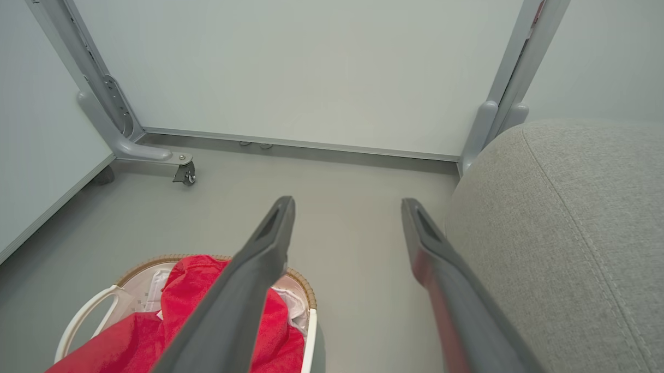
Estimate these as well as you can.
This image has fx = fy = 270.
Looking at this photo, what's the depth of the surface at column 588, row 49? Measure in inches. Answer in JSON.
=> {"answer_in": 19.1}
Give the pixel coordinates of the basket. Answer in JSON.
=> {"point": [77, 320]}
